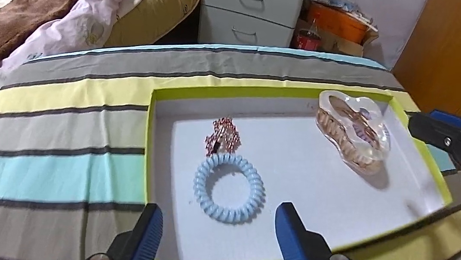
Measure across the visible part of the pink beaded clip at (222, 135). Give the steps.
Actual size ≈ 3.0 cm
Endpoints: (205, 138), (239, 133)
Size in the image = sqrt((239 - 205)^2 + (138 - 133)^2) = 34 px
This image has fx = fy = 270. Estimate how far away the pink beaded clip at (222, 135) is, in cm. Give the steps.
Depth = focal length * actual size / size in the image = 270 * 3.0 / 34 = 23.8 cm
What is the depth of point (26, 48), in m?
0.384
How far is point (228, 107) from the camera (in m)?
0.247
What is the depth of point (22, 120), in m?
0.222
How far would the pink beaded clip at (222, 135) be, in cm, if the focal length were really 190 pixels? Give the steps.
Depth = focal length * actual size / size in the image = 190 * 3.0 / 34 = 16.8 cm
